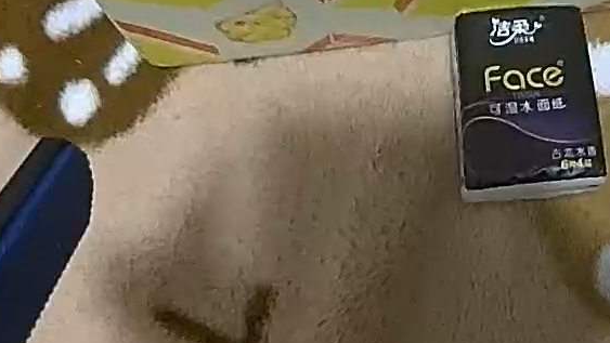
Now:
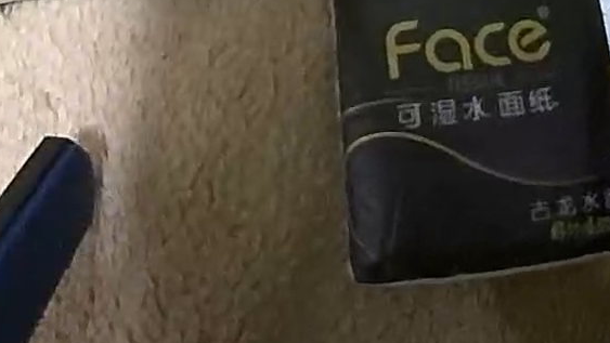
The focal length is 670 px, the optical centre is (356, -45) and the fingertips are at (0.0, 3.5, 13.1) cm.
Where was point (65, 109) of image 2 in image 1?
[298, 115]
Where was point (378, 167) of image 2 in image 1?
[479, 133]
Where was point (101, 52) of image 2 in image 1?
[318, 84]
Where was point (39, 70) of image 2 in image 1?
[279, 94]
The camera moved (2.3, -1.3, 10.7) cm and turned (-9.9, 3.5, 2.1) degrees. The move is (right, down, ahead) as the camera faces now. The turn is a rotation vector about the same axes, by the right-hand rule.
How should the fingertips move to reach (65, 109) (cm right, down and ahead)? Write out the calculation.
Match in image 1: (298, 115)
Lens distortion: too large to triangulate
Depth ≈ 11.4 cm
Right of the camera ≈ -5.4 cm
Down from the camera ≈ 2.9 cm
From the fingertips = (right, down, depth) - fingertips = (-5.4, 2.9, 11.4) - (0.0, 3.5, 13.1) = (-5.4, -0.6, -1.7) cm
Would closing now pinch that exact spot? no
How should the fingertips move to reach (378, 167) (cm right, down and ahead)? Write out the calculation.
Match in image 1: (479, 133)
Lens distortion: small
With the camera's turn undone = (479, 133) rotated by (9.9, -3.5, -2.1) degrees = (438, 9)
Shift in y = 9 - 167 = -158 px
Pixels from centre = 9 - (-45) = 54 px
Depth = (focal length × move down - pixels from centre × move ahead) / shift = (670 × (-1.3) - 54 × 10.7) / (-158) = (-871 - 577.8) / (-158) = -1448.8 / (-158) = 9.2 cm
Right of the camera = (x - centre x) × depth / focal length = (378 - 356) × 9.2 / 670 = 0.3 cm
Down from the camera = (y - centre y) × depth / focal length = (167 - (-45)) × 9.2 / 670 = 2.9 cm
From the fingertips = (right, down, depth) - fingertips = (0.3, 2.9, 9.2) - (0.0, 3.5, 13.1) = (0.3, -0.6, -3.9) cm
Would closing now pinch that exact spot? maybe
